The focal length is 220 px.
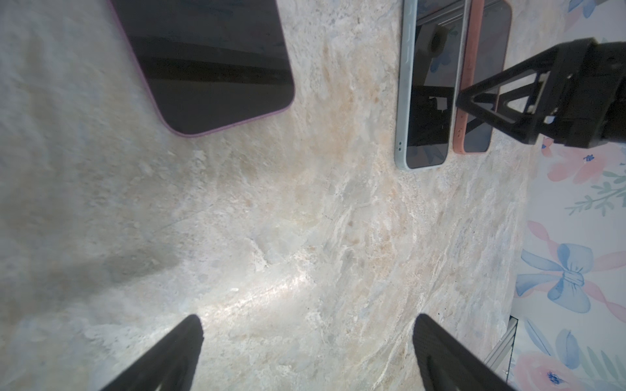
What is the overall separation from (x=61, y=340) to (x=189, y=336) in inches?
2.53

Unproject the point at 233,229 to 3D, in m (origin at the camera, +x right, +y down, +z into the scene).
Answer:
(-0.043, 0.016, 0.128)

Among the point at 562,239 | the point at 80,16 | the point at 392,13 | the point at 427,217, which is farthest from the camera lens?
the point at 562,239

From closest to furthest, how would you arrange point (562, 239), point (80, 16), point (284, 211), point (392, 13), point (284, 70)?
point (80, 16)
point (284, 70)
point (284, 211)
point (392, 13)
point (562, 239)

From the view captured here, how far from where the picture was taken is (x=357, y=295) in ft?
0.659

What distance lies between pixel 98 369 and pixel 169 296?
0.133 feet

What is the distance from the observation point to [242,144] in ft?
0.405

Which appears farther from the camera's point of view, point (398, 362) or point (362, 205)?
point (398, 362)

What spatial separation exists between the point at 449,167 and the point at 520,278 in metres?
0.524

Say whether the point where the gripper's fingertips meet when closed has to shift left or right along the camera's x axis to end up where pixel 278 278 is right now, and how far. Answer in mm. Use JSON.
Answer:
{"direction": "left", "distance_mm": 19}

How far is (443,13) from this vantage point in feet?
0.589

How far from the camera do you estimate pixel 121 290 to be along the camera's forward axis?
104 mm

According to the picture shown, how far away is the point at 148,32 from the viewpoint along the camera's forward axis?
0.292 feet

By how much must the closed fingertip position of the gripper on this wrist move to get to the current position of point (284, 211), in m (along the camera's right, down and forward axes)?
(-0.015, -0.044, 0.050)

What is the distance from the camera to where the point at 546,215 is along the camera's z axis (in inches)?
19.30

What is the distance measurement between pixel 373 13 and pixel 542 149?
0.570 metres

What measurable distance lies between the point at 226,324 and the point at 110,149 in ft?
0.352

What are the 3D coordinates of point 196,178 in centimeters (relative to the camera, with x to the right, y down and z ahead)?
(-5.8, -1.1, 11.4)

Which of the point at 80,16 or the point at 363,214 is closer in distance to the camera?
the point at 80,16

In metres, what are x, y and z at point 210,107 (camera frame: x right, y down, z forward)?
(-0.047, -0.042, 0.105)

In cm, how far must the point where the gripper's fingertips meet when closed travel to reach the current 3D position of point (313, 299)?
8.1

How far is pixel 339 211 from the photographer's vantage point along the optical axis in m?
0.171

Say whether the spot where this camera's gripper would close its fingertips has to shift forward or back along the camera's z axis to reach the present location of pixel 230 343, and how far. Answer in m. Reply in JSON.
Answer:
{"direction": "forward", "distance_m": 0.046}

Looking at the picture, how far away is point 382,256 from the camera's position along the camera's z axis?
21.1 centimetres

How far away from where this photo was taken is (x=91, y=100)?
0.089 metres

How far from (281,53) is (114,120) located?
0.277ft

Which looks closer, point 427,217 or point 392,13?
point 392,13
